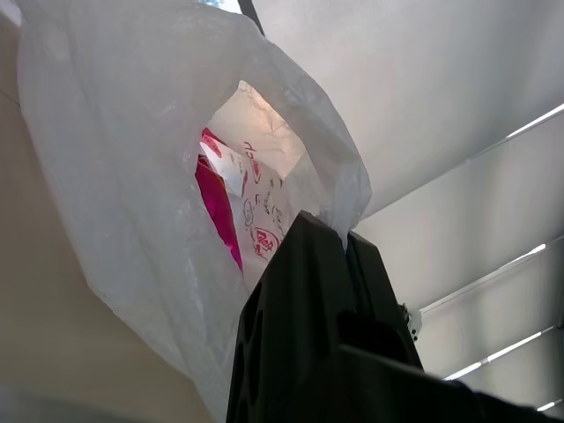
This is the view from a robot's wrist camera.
please estimate depth for the spot at <287, 287>
70 millimeters
Please report the distance between the lens and the spot at <275, 67>.
120 millimeters
depth of the spot at <302, 266>
72 millimeters
